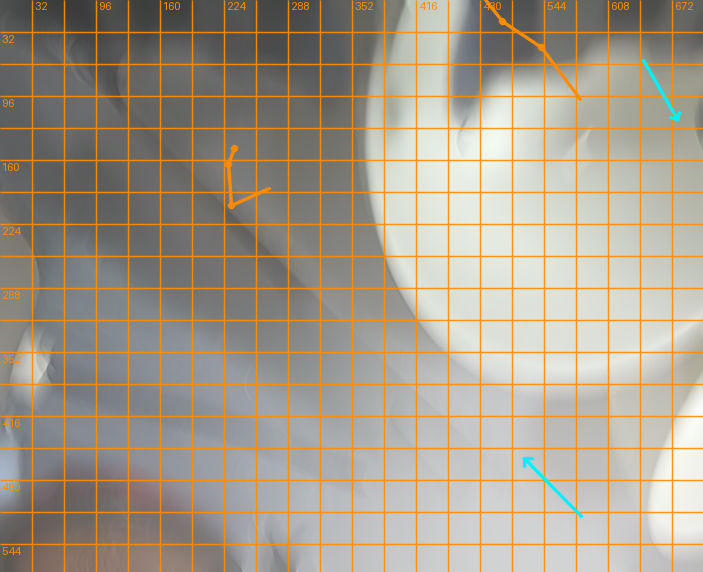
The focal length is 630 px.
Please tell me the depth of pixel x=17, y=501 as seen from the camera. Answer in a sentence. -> Pixel x=17, y=501 sits about 484 mm away.
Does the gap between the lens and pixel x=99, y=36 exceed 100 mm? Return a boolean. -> False
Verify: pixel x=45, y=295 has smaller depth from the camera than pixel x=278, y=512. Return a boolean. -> True
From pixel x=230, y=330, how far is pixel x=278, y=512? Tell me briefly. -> Around 201 mm.
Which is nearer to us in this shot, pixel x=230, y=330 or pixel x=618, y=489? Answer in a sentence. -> The nearer one is pixel x=618, y=489.
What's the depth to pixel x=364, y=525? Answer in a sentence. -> I'd estimate 679 mm.
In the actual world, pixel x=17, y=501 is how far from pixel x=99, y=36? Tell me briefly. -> ~532 mm
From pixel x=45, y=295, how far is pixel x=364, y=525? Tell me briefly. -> ~430 mm
